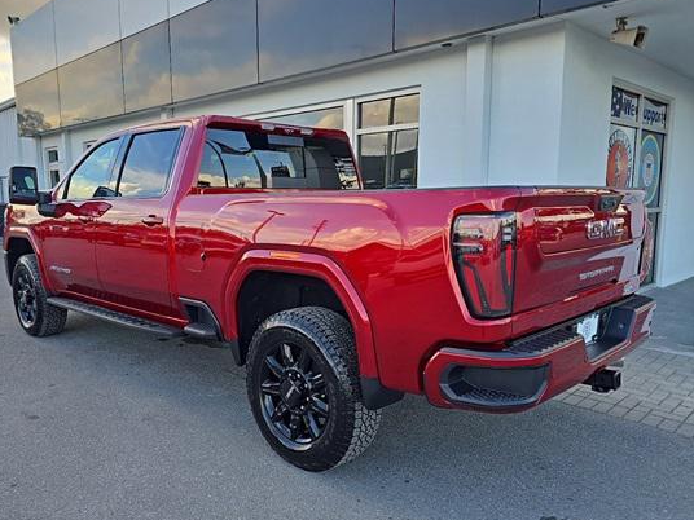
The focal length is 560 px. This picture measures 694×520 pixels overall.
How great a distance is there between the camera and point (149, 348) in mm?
5462

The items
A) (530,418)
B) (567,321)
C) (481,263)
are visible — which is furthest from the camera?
(530,418)

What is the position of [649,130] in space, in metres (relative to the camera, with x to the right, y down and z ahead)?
(4.37, -1.88, 8.34)

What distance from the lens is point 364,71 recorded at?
811cm

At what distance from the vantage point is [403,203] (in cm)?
259

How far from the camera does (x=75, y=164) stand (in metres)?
5.22

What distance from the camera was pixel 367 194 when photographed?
2.77m

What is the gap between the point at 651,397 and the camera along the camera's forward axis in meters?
4.33

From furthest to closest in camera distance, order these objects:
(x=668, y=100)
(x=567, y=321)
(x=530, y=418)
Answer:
1. (x=668, y=100)
2. (x=530, y=418)
3. (x=567, y=321)

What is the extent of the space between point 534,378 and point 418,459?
1198 millimetres

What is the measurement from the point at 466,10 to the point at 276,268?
182 inches

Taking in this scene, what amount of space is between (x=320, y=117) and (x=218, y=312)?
600cm

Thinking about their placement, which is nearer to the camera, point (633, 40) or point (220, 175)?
point (220, 175)

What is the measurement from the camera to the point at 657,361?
5213 millimetres

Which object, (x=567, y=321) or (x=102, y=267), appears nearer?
(x=567, y=321)

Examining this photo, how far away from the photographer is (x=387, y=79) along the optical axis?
7850 mm

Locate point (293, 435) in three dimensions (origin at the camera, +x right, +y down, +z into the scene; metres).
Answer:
(-0.31, 1.01, 3.20)

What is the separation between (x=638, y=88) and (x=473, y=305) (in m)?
6.82

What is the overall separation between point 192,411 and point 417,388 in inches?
78.6

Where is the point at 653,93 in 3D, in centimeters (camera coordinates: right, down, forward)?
(431, -234, 813)

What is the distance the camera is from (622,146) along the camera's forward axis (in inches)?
304

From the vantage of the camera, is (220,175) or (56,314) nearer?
(220,175)

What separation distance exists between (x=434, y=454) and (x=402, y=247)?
1492 mm
